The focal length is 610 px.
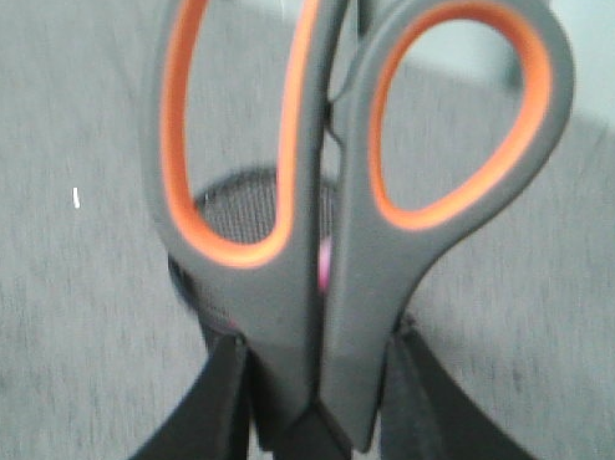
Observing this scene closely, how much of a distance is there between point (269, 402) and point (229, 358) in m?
0.02

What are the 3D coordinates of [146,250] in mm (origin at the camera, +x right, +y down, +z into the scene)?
(-101, 13, 385)

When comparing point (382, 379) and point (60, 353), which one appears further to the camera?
point (60, 353)

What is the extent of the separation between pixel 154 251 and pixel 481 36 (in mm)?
301

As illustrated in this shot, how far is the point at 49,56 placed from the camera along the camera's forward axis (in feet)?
1.76

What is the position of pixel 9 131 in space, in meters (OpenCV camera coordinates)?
(-0.227, -0.075, 0.470)

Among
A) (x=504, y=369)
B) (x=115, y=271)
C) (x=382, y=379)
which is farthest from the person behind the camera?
(x=115, y=271)

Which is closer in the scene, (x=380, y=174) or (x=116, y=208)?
(x=380, y=174)

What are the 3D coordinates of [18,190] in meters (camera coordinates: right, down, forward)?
(-0.198, -0.027, 0.424)

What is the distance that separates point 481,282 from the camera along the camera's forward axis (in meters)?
0.36

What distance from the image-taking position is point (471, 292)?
1.178 feet

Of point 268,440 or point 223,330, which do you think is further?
point 223,330

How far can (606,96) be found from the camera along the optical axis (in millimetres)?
437

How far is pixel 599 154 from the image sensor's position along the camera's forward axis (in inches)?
17.04

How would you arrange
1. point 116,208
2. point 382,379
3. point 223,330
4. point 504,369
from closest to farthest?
point 382,379, point 223,330, point 504,369, point 116,208

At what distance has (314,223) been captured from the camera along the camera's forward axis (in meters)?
0.12

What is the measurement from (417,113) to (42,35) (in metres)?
0.35

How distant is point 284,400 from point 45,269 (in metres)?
0.30

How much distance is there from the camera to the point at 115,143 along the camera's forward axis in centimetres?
45.7

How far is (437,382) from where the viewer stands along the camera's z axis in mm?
91

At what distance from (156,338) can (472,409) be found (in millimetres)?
281

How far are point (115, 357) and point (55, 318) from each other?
0.05m

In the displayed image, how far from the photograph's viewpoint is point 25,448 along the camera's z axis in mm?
303
